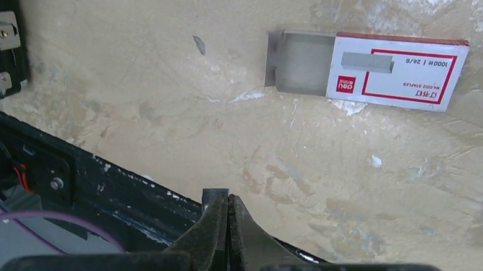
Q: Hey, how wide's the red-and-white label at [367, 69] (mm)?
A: The red-and-white label at [367, 69] has a width of 37 mm.
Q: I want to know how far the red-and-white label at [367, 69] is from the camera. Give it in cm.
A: The red-and-white label at [367, 69] has a depth from the camera of 18.1 cm.
